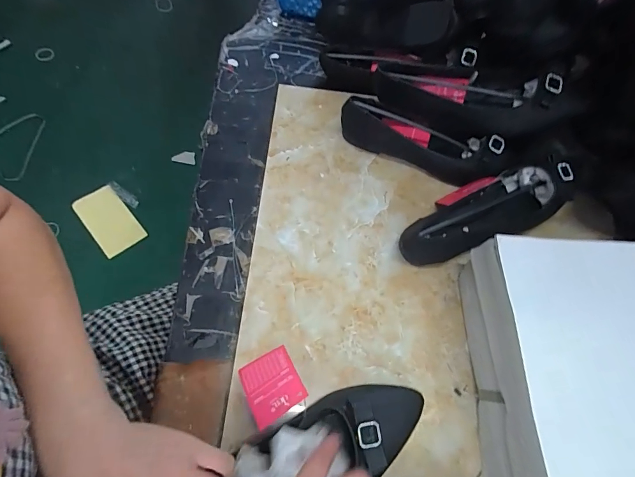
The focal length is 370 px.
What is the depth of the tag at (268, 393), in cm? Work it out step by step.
Opposite edges: (256, 358), (285, 415)
Real size across the line of sight ≈ 6.3 cm
Apparent size = √((285 − 256)² + (415 − 358)²) = 64 px
Distance = focal length × real size ÷ apparent size = 370 × 6.3 ÷ 64 = 36.4 cm
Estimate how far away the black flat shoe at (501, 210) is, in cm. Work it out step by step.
Opposite edges: (401, 255), (582, 165)
Real size across the line of sight ≈ 25.4 cm
Apparent size = √((582 − 401)² + (255 − 165)²) = 202 px
Distance = focal length × real size ÷ apparent size = 370 × 25.4 ÷ 202 = 46.5 cm
